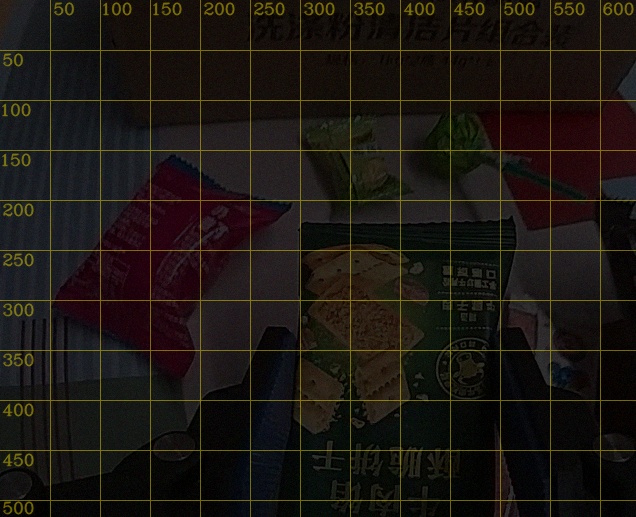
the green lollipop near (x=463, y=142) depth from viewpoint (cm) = 21.3
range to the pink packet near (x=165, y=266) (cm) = 17.2
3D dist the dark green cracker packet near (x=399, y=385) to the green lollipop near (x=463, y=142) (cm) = 12.9
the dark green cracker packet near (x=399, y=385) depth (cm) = 11.5
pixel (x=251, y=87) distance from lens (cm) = 21.8
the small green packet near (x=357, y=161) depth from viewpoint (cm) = 21.4
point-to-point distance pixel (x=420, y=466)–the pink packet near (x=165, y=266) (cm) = 10.2
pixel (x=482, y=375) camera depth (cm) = 11.4
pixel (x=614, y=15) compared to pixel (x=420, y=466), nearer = pixel (x=420, y=466)
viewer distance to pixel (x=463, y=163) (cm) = 21.7
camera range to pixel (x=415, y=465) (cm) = 10.8
